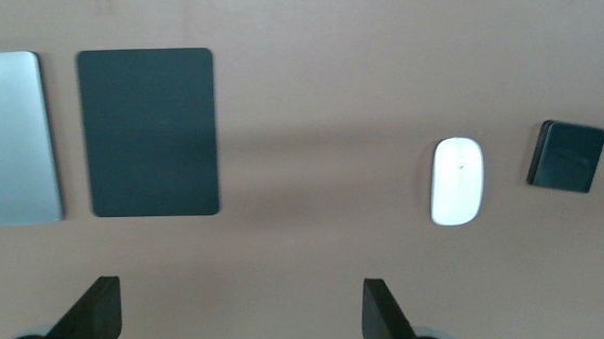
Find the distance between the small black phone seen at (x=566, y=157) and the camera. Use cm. 50.4 cm
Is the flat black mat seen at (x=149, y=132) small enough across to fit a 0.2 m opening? yes
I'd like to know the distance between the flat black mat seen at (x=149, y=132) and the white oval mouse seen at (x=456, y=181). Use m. 0.378 m
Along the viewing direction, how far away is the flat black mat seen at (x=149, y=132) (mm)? 501 mm
